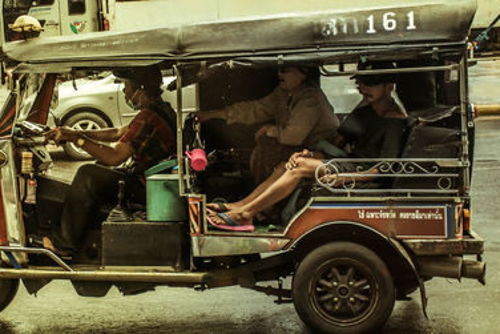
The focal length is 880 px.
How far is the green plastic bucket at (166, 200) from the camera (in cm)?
493.8
